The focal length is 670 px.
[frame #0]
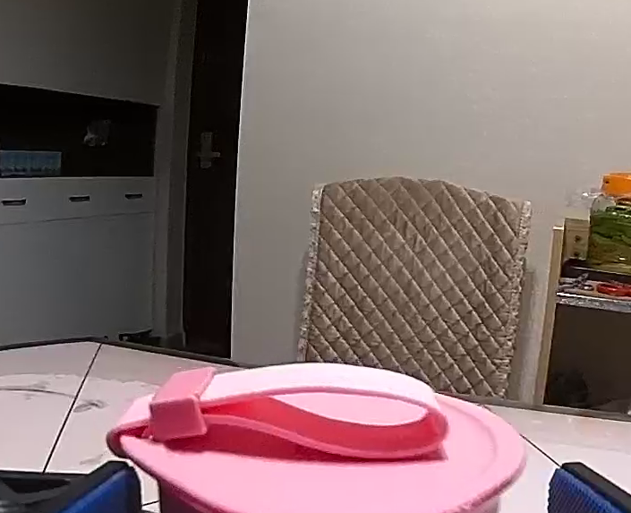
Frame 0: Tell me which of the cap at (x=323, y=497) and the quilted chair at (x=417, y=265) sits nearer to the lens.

cap

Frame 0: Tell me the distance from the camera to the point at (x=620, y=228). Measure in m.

1.08

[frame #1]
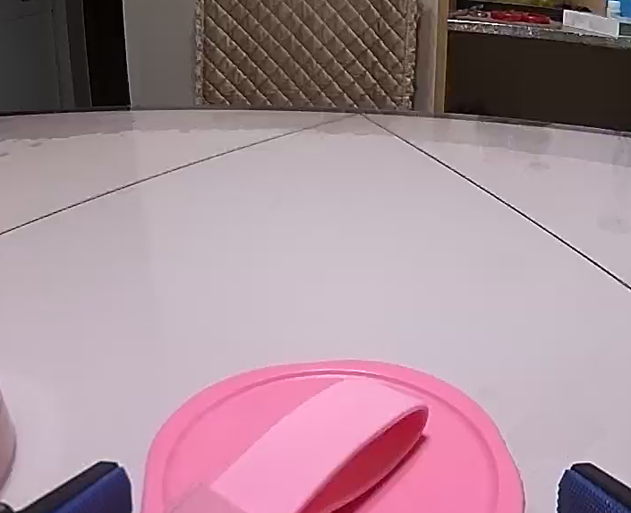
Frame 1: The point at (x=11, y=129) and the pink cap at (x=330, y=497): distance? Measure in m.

0.59

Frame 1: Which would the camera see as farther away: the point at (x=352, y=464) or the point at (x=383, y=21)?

point at (x=383, y=21)

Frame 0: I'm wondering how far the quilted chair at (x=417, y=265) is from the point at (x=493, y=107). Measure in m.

0.36

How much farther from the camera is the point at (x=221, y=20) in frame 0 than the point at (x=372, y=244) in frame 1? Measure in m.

2.79

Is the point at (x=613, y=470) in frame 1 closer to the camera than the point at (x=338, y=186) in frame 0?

Yes.

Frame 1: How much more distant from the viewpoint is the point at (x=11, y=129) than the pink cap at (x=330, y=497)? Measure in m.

0.47

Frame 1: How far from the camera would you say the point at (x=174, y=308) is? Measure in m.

0.28

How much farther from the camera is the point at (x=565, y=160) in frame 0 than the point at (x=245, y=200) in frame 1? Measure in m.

0.84

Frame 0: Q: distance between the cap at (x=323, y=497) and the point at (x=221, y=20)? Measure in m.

3.28

